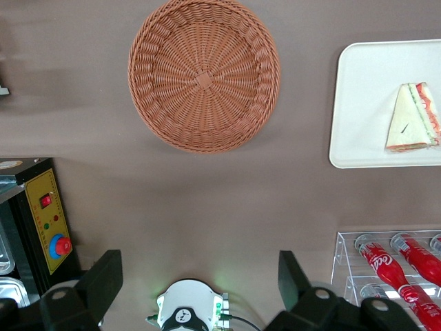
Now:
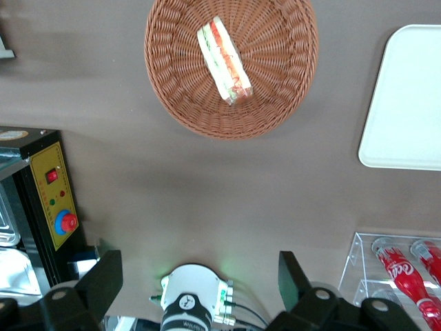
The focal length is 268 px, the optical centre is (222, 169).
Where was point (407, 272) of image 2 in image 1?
[387, 263]
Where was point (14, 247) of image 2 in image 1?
[9, 275]
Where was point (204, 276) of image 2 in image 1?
[199, 290]
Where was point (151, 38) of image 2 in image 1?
[134, 68]
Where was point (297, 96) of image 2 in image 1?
[266, 109]
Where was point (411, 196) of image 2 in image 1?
[382, 192]
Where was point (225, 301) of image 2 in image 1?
[222, 314]
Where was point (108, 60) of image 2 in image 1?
[96, 90]
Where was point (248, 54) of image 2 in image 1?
[220, 76]
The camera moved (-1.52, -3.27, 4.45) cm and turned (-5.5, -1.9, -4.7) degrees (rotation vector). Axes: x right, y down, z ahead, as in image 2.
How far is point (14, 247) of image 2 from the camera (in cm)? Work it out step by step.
Match in image 1: (9, 275)
Lens distortion: small
Without the rotation = (9, 275) rotated by (5.5, 1.9, 4.7) degrees = (22, 228)
Parallax in y = 228 - 247 = -19 px
Pixels from centre = 228 - 169 = 59 px
Depth = (focal length * move down - pixels from centre * move ahead) / parallax = (268 * (-3.27) - 59 * 4.45) / (-19) = (-876.36 - 262.55) / (-19) = -1138.91 / (-19) = 59.9 cm
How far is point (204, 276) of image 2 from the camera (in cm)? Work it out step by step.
Match in image 1: (199, 290)
Lens distortion: small
Without the rotation = (199, 290) rotated by (5.5, 1.9, 4.7) degrees = (200, 258)
Parallax in y = 258 - 276 = -18 px
Pixels from centre = 258 - 169 = 89 px
Depth = (focal length * move down - pixels from centre * move ahead) / parallax = (268 * (-3.27) - 89 * 4.45) / (-18) = (-876.36 - 396.05) / (-18) = -1272.41 / (-18) = 70.7 cm
